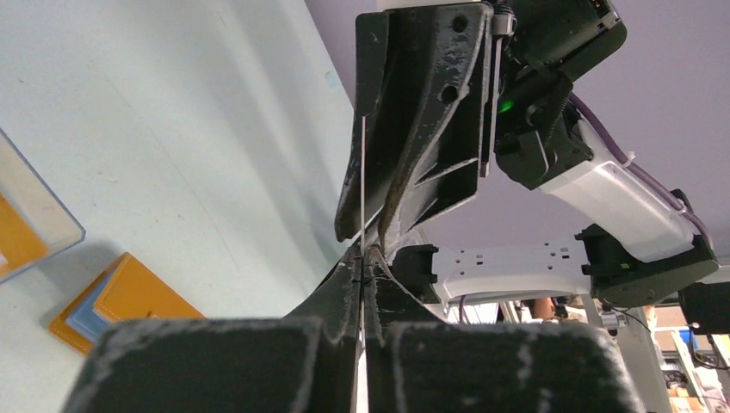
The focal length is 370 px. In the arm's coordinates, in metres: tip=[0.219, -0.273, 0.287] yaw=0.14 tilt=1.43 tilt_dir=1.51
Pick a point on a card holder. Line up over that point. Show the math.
Card holder: pixel (127, 294)
Where the gripper would land: (84, 320)
Offset right in the image ≈ 0.019 m
Offset up in the image ≈ 0.021 m
Image right, in the arm's axes = (cos(yaw), sin(yaw)) = (cos(0.14), sin(0.14)) = (0.990, 0.140)
Image up, in the arm's axes = (-sin(yaw), cos(yaw)) = (-0.140, 0.990)
Move = offset right · image right + offset up · image up = 0.019 · (0.990, 0.140) + 0.021 · (-0.140, 0.990) = (0.016, 0.023) m
Target = tip + move = (0.219, -0.273) + (0.016, 0.023) = (0.235, -0.250) m
Distance to move = √(0.016² + 0.023²) = 0.028 m
Lined up to begin with (within 0.02 m)? 0.028 ≥ 0.02, so no
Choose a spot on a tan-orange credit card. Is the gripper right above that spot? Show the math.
Tan-orange credit card: pixel (23, 249)
Where the gripper would land: (84, 320)
Offset right in the image ≈ -0.050 m
Offset up in the image ≈ 0.046 m
Image right, in the arm's axes = (cos(yaw), sin(yaw)) = (cos(0.14), sin(0.14)) = (0.990, 0.140)
Image up, in the arm's axes = (-sin(yaw), cos(yaw)) = (-0.140, 0.990)
Move = offset right · image right + offset up · image up = -0.050 · (0.990, 0.140) + 0.046 · (-0.140, 0.990) = (-0.056, 0.039) m
Target = tip + move = (0.219, -0.273) + (-0.056, 0.039) = (0.163, -0.234) m
Distance to move = √((-0.056)² + 0.039²) = 0.068 m
Lined up (within 0.02 m)? 0.068 ≥ 0.02, so no
